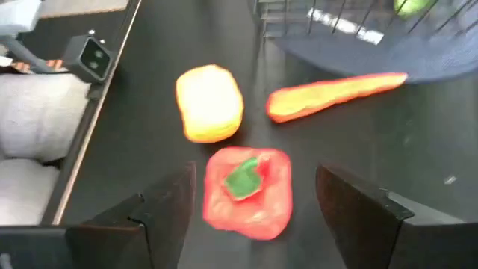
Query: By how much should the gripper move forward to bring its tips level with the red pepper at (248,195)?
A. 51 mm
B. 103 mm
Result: A. 51 mm
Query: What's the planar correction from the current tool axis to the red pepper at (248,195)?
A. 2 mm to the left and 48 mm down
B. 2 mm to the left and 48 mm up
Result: A. 2 mm to the left and 48 mm down
